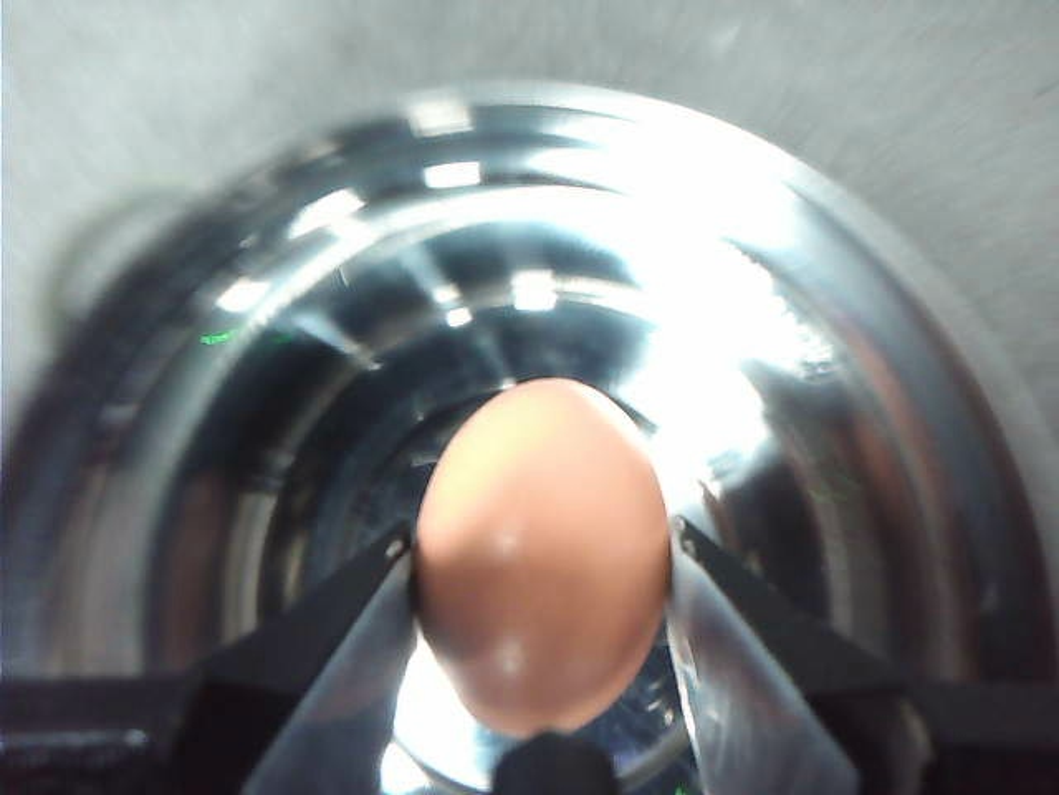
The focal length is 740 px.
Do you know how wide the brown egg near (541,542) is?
39 millimetres.
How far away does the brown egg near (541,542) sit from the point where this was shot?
107 millimetres.
